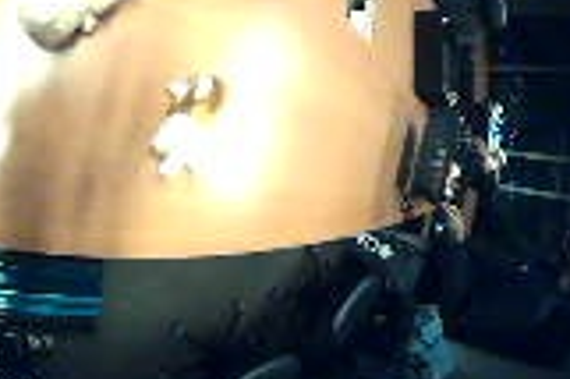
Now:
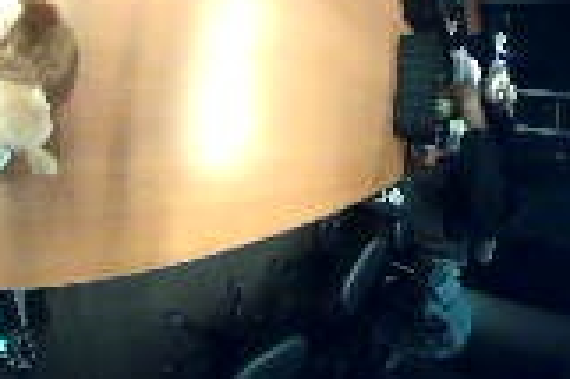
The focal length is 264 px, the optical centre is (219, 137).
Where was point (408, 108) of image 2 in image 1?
[410, 167]
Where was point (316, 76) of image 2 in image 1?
[343, 135]
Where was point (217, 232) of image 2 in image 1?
[269, 234]
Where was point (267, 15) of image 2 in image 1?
[318, 92]
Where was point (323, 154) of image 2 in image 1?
[340, 192]
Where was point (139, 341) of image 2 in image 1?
[142, 344]
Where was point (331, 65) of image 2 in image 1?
[353, 128]
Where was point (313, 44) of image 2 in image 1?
[343, 113]
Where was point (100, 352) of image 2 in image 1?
[105, 349]
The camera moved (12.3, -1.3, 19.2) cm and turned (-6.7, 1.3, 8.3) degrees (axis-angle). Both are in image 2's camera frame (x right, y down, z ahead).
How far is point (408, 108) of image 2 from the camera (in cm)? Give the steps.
In image 1: (410, 167)
Lens distortion: too large to triangulate
Depth ≈ 71.1 cm
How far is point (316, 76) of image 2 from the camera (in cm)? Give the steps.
In image 1: (343, 135)
Lens distortion: too large to triangulate
Depth ≈ 49.2 cm
